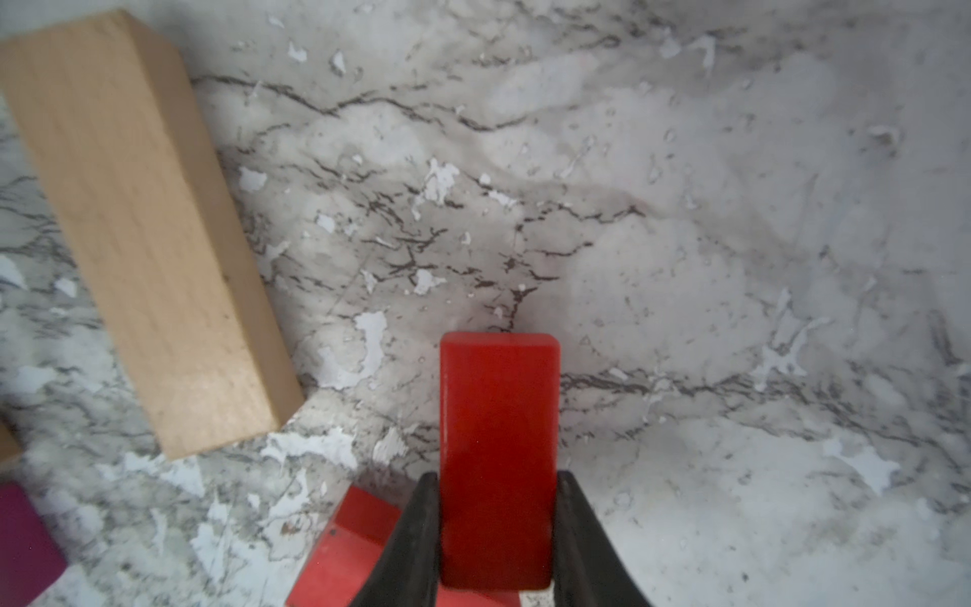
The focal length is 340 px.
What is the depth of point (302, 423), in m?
0.099
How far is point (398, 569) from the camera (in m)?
0.064
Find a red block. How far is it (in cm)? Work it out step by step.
Pixel: (500, 370)
Edges: (441, 461), (556, 461)
Span in pixels = 556 − 441 = 115 px
Physical span ≈ 2.7 cm
Distance = focal length × physical span ÷ span in pixels = 340 × 2.7 ÷ 115 = 8.0 cm
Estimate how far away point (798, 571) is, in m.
0.123
